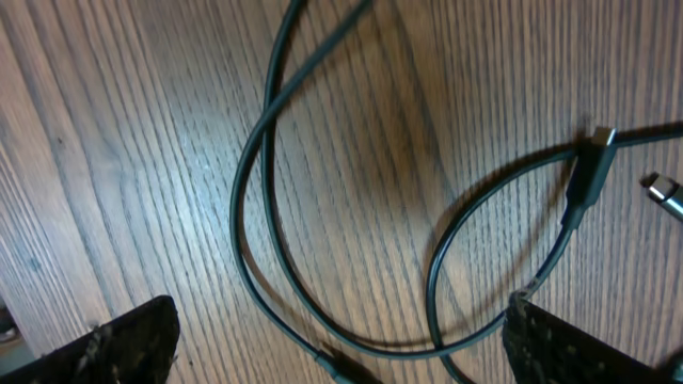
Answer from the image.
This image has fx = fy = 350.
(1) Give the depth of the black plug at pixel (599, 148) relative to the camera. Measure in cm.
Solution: 13.5cm
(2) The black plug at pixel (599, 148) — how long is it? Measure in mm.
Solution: 42mm
